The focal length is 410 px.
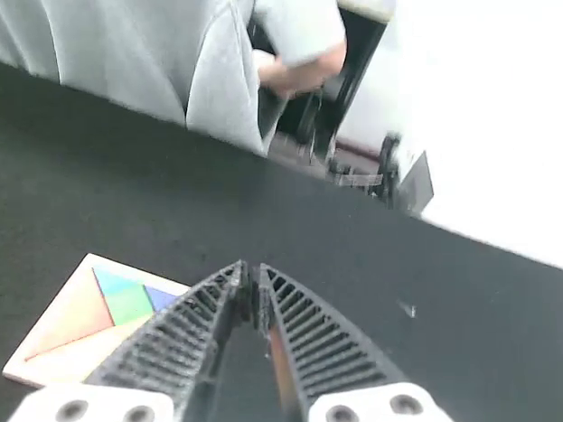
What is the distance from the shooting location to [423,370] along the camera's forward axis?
1.337 feet

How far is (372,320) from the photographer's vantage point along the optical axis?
0.433 metres

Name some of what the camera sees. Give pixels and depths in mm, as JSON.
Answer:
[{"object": "tray", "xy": [29, 374], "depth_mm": 317}]

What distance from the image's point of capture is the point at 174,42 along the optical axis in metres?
0.545

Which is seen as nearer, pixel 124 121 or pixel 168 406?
pixel 168 406

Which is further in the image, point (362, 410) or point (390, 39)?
point (390, 39)

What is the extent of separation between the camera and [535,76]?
1.723 metres

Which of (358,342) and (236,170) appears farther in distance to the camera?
(236,170)

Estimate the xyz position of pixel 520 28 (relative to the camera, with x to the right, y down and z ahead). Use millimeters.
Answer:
(989, -757, 1701)

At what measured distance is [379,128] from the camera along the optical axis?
229.4cm

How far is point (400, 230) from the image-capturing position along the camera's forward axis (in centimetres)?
54.1

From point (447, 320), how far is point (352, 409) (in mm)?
427

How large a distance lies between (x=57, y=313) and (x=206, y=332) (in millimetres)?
318

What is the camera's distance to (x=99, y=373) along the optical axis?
8.2 centimetres

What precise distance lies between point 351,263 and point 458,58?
175.5 cm

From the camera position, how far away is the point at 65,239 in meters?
0.409

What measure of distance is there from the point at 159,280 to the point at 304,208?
8.16 inches

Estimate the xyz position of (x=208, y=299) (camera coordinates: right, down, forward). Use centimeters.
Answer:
(-1.9, 2.3, 10.9)
